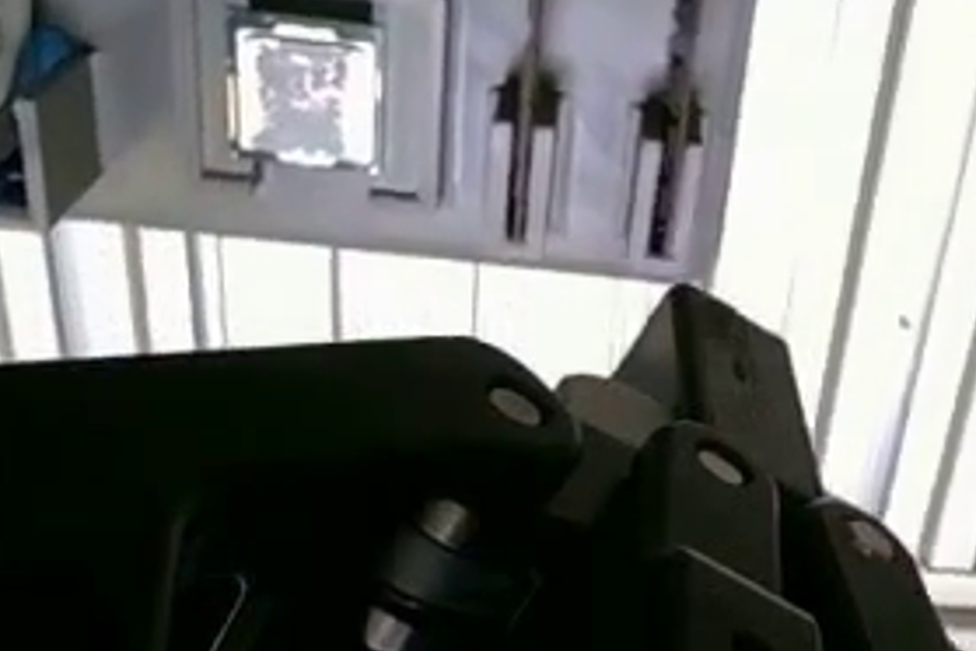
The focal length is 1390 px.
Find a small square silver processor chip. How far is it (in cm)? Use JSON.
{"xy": [309, 75], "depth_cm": 33.1}
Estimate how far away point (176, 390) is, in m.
0.095
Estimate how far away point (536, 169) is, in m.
0.336
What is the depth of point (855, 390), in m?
0.401
